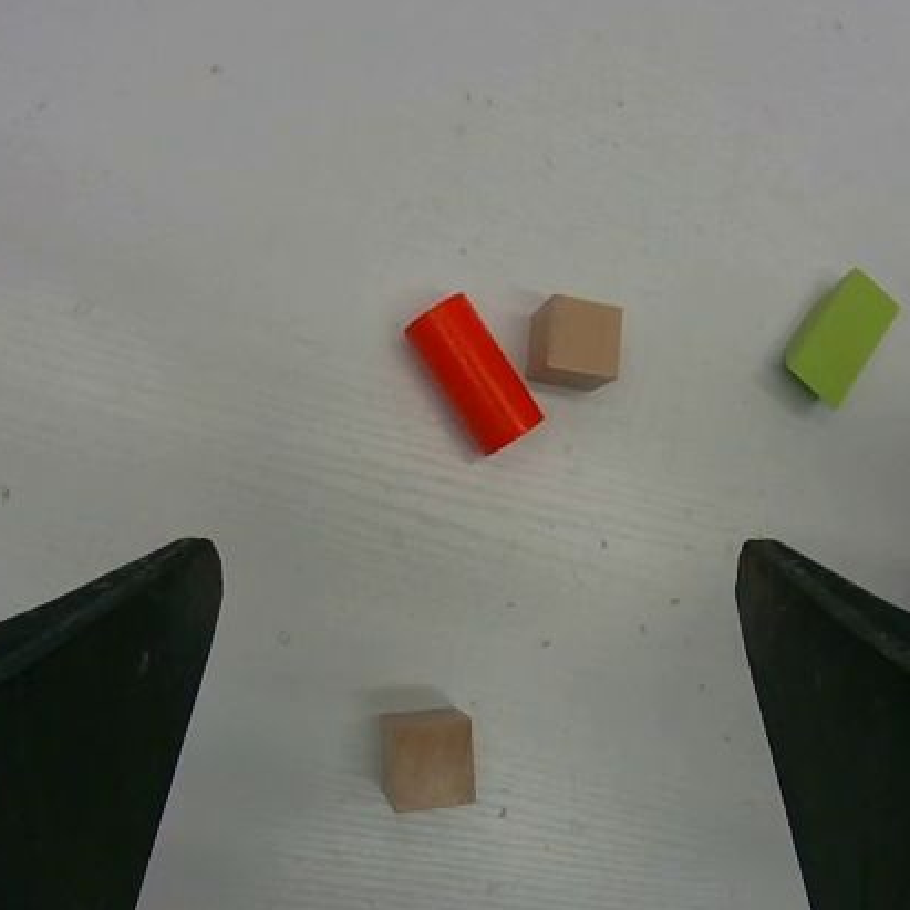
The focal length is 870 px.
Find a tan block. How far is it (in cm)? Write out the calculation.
Position in the image: (574, 342)
Endpoints: (530, 338), (621, 347)
Span in the image = sqrt((621 - 530)^2 + (347 - 338)^2) = 91 px
True span: about 3.1 cm
Distance = focal length * true span / span in the image = 870 * 3.1 / 91 = 29.6 cm
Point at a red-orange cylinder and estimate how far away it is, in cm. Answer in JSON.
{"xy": [474, 373], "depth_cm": 27.5}
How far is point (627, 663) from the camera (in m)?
0.299
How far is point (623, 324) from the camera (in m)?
0.316
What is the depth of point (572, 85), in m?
0.323
